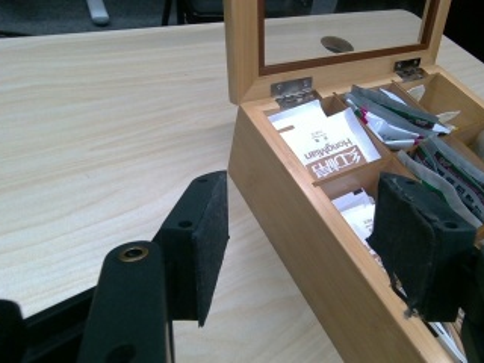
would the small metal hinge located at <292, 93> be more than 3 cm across no
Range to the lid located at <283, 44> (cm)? about 24.9 cm
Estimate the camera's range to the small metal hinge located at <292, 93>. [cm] about 24.8 cm
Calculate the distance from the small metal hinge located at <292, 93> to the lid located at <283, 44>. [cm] about 3.8 cm
